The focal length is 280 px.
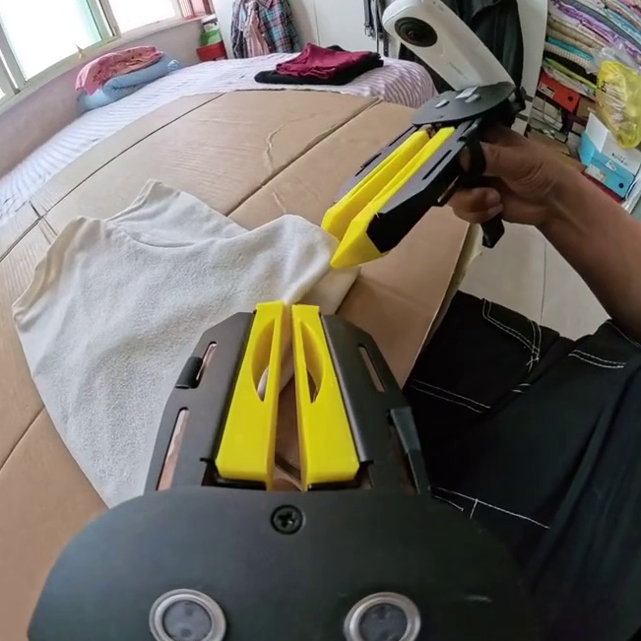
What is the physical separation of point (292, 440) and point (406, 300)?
0.185m

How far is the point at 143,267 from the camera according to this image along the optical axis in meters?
0.303

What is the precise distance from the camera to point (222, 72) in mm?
1171

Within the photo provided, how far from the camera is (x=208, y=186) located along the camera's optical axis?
1.422 feet

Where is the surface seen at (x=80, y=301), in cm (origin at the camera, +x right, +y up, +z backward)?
(-32.1, 2.2, -28.1)

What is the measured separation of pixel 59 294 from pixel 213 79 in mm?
1538

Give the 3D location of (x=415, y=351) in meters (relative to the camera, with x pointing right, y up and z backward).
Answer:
(0.095, -0.031, -0.272)

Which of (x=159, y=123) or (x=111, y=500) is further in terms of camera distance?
(x=159, y=123)

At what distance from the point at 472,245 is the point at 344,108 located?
533 millimetres

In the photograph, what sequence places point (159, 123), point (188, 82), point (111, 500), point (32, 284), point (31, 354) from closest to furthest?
point (111, 500)
point (31, 354)
point (32, 284)
point (159, 123)
point (188, 82)

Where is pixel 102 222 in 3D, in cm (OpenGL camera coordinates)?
(-34.3, 15.6, -33.5)

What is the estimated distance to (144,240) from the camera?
0.324m

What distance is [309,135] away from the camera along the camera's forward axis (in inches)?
20.21

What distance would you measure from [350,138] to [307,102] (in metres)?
0.293

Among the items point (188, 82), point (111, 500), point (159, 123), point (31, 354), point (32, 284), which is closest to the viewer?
point (111, 500)

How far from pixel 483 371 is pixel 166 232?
0.447m

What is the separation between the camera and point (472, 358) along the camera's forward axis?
1.004ft

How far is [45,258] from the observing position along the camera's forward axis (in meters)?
0.306

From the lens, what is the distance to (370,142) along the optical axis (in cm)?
48.3

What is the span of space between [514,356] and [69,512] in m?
0.530

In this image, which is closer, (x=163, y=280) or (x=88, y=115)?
(x=163, y=280)

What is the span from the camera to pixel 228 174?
1.473 ft

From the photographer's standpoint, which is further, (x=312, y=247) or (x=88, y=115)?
(x=88, y=115)
